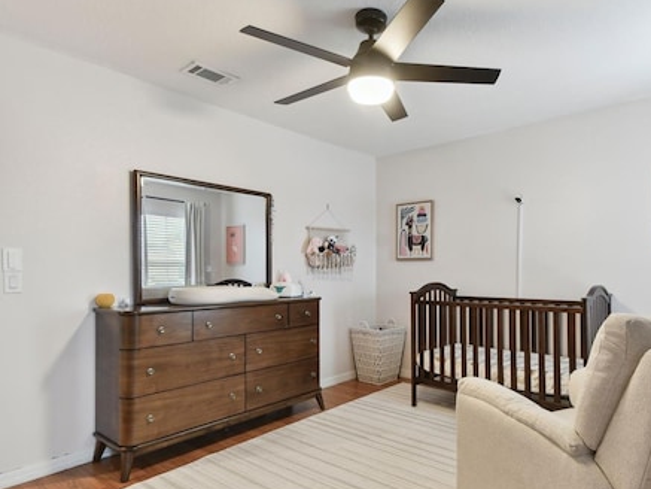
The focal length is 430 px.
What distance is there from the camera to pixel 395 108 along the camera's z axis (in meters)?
2.50

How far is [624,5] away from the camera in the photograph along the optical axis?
1.91 metres

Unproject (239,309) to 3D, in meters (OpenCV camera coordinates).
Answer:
(-0.56, 0.44, 2.98)

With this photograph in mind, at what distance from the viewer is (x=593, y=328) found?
2687mm

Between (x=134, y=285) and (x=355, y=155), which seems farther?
(x=355, y=155)

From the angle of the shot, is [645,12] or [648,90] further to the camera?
[648,90]

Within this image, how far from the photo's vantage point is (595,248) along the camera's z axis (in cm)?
316

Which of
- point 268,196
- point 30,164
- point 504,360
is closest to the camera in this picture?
point 30,164

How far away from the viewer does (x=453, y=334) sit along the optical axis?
326 centimetres

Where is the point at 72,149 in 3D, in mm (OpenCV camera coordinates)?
(-1464, -547, 2802)

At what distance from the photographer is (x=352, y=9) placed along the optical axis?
2114 mm

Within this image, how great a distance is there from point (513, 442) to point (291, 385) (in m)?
2.12

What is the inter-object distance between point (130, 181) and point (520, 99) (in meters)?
2.75

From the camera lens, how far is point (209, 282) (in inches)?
132

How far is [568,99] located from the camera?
303 centimetres

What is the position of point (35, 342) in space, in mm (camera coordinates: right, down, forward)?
(-1581, 548, 2603)

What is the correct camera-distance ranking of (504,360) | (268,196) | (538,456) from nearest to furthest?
(538,456) → (504,360) → (268,196)

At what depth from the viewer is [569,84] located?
109 inches

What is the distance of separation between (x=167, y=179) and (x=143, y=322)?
1.09m

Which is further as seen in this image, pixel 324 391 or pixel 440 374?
pixel 324 391

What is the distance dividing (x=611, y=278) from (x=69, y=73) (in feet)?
12.7

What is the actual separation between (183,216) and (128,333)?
39.4 inches

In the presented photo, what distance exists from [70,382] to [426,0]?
9.03 feet
